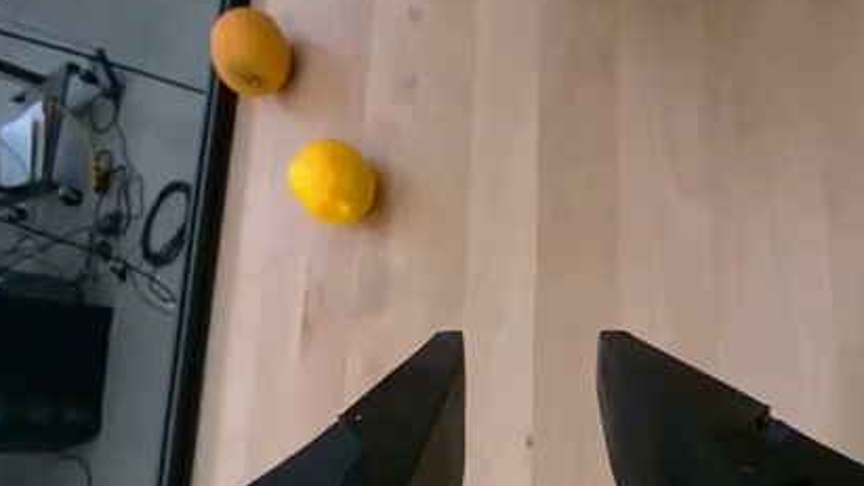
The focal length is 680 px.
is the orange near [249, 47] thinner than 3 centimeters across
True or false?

false

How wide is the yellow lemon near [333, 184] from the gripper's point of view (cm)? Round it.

5 centimeters

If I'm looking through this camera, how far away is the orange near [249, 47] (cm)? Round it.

51 centimeters

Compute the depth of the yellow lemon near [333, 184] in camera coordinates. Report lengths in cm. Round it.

42 centimeters

